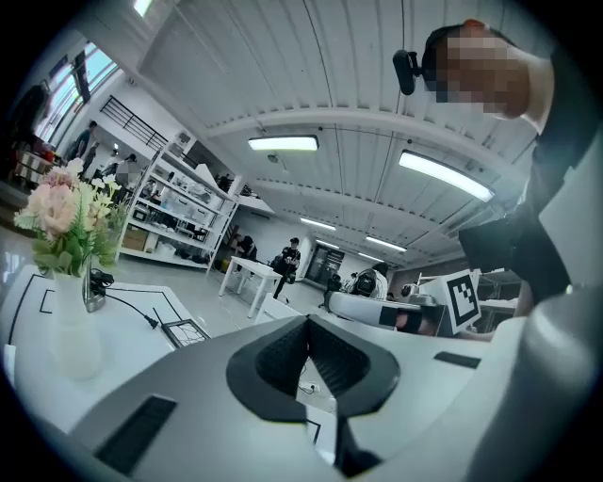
Depth of the spot at pixel (206, 276) from the viewer?
Options: 2.69 metres | 5.92 metres
=> 2.69 metres
Is the gap between the camera and the spot at pixel (266, 310) smaller than 0.35 metres?
Options: No | Yes
=> No
Camera distance of the spot at pixel (309, 258)?
Options: 3.48 metres | 5.24 metres
=> 5.24 metres
How far is the spot at pixel (213, 169) from where the picture was taken?
Options: 4.21 metres | 2.03 metres | 2.92 metres | 6.06 metres
=> 6.06 metres
Which is at a greater distance from the camera, the spot at pixel (252, 178) or the spot at pixel (210, 149)?
Options: the spot at pixel (210, 149) | the spot at pixel (252, 178)
=> the spot at pixel (252, 178)
Is the spot at pixel (317, 204) less than 9 metres from the camera?
Options: Yes | No
=> Yes
